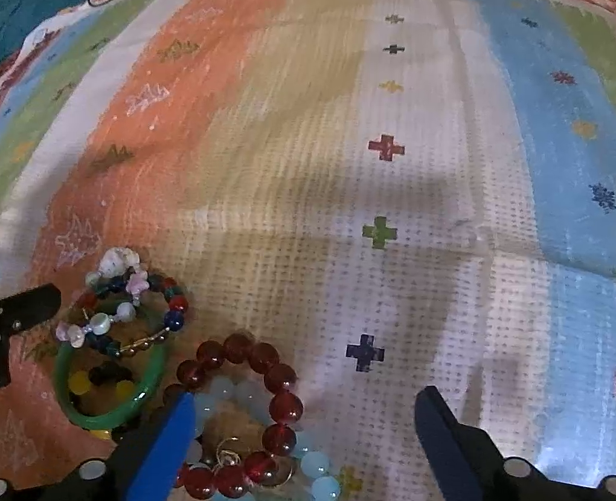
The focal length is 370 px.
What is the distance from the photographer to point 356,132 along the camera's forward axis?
0.211 metres

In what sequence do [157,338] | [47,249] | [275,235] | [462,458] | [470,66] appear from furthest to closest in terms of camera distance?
[470,66] → [47,249] → [275,235] → [157,338] → [462,458]

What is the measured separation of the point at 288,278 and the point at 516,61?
10.14 inches

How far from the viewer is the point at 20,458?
0.142 meters

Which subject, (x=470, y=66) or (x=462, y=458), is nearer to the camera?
(x=462, y=458)

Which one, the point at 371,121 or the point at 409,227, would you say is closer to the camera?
the point at 409,227

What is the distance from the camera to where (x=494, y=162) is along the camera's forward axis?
19.1cm

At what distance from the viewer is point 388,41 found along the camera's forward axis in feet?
0.855

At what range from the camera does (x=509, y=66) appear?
237mm

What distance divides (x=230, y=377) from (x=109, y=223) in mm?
130

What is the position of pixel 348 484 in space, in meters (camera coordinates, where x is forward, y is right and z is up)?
(0.128, 0.017, -0.094)

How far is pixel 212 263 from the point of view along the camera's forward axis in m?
0.185

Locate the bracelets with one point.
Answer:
(191, 385)

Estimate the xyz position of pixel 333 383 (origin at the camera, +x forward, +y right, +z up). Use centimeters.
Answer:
(14.9, 1.1, -5.5)

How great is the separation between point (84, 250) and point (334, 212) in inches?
6.16

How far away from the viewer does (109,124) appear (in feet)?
0.853

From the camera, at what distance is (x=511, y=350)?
0.466ft

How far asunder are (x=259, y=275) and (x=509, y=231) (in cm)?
12.7
